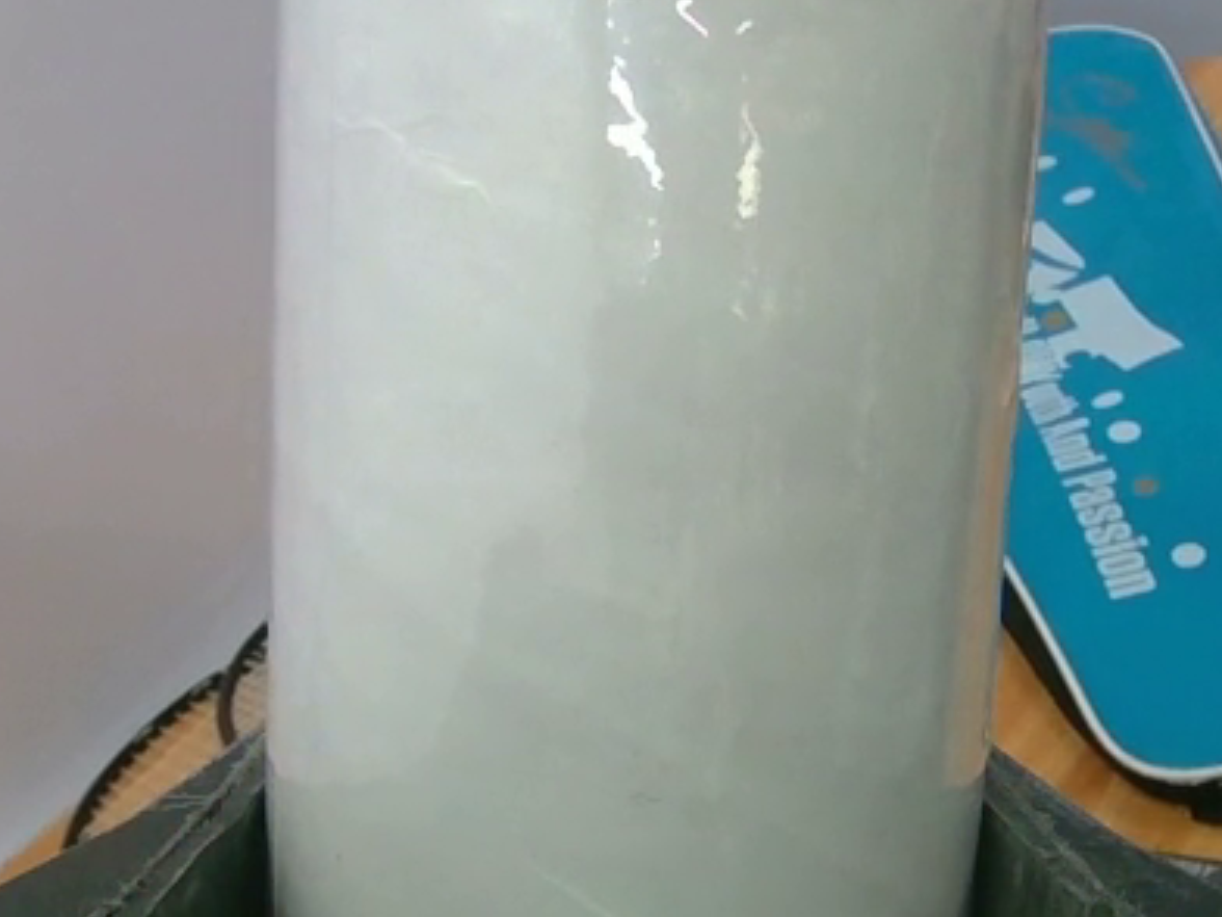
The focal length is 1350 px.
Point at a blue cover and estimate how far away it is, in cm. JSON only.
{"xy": [1220, 587], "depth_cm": 43.0}
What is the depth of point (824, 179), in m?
0.089
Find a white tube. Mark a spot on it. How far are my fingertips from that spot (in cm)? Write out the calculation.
Where the fingertips would meet: at (623, 752), depth: about 14.9 cm
White tube: at (662, 63), depth: about 8.6 cm
Ahead = object depth - fingertip depth = 8.6 - 14.9 = -6.3 cm
Right of the fingertips: about 0.3 cm
Down from the fingertips: about -5.1 cm
Distance = sqrt(ahead^2 + right^2 + down^2) = sqrt((-6.3)^2 + 0.3^2 + (-5.1)^2) = 8.1 cm
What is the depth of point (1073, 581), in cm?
45.7
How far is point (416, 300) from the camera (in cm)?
9.1
